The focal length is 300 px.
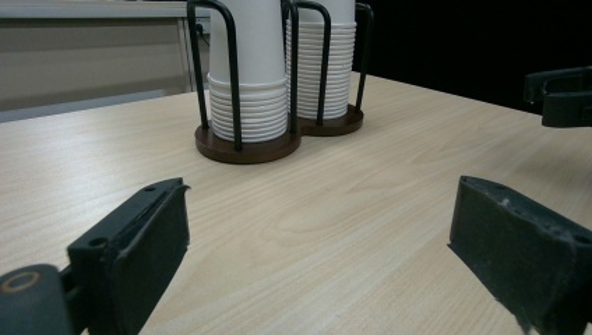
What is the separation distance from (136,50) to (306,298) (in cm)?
163.4

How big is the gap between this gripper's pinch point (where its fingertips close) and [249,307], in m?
0.076

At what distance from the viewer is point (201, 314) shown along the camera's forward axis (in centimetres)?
14.3

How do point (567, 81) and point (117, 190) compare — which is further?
point (567, 81)

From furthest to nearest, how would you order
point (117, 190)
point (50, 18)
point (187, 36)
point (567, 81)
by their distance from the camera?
1. point (187, 36)
2. point (50, 18)
3. point (567, 81)
4. point (117, 190)

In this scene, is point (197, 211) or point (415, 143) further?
point (415, 143)

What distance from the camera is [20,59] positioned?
1206 mm

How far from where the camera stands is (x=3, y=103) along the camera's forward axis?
123.8 centimetres

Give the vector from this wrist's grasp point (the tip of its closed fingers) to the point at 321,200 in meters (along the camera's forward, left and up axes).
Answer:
(0.114, -0.010, -0.017)

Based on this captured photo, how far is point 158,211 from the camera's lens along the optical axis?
0.075 meters

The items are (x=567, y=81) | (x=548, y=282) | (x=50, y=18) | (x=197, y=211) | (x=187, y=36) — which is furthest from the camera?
(x=187, y=36)

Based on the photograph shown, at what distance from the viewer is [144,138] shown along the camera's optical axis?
0.316 m

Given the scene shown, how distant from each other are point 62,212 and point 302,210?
0.543 feet

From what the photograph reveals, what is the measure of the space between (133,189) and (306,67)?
202 millimetres

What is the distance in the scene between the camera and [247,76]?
0.255 m

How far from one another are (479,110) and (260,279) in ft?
1.376

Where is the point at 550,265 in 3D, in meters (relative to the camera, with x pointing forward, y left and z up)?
(0.061, -0.052, -0.020)

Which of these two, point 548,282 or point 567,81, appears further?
point 567,81

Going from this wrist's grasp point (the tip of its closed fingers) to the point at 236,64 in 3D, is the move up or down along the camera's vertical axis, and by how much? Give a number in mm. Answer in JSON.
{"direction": "up", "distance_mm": 87}

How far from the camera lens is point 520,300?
68 millimetres

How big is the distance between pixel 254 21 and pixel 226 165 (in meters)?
0.122

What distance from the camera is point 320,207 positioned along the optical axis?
0.221 meters

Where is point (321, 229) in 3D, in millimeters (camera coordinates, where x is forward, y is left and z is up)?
(198, -17, -40)

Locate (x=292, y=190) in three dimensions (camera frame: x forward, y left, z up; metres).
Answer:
(0.238, 0.003, -0.018)

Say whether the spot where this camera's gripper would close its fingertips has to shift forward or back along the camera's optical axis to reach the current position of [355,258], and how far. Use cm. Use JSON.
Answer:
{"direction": "forward", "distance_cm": 6.4}

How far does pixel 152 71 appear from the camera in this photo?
1.543m

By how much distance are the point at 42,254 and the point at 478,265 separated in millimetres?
216
